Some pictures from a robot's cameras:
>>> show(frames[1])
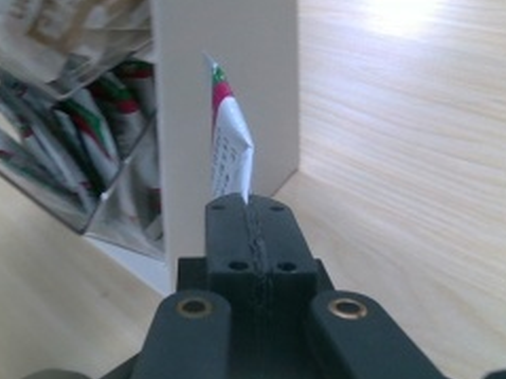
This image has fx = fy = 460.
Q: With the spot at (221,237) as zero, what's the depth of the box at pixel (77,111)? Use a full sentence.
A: The box at pixel (77,111) is farther from the camera than the spot at (221,237) by 106 millimeters.
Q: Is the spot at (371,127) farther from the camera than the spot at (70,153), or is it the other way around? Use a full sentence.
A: In this photo, of the spot at (371,127) and the spot at (70,153), the more distant one is the spot at (371,127).
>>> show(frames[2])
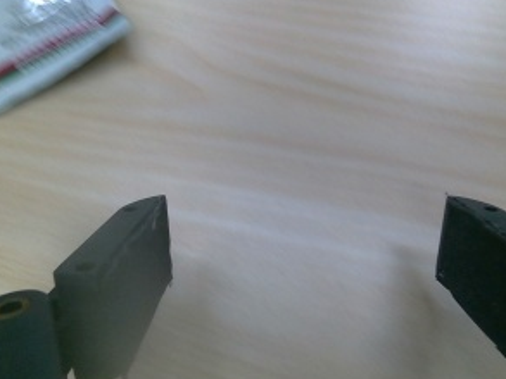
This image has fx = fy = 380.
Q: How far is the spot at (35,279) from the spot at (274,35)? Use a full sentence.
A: The estimated distance from the spot at (274,35) to the spot at (35,279) is 157 millimeters.
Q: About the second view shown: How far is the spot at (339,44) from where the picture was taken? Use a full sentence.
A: The spot at (339,44) has a depth from the camera of 183 millimeters.
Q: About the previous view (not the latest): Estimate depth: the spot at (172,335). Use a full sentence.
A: From where the picture was taken, the spot at (172,335) is about 62 millimeters away.
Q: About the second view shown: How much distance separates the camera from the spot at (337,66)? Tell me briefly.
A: The depth at the spot at (337,66) is 179 millimeters.
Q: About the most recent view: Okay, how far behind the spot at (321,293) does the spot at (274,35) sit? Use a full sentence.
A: With the spot at (321,293) set to zero depth, the spot at (274,35) sits at 44 millimeters.
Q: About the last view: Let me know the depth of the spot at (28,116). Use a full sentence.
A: The spot at (28,116) has a depth from the camera of 188 millimeters.
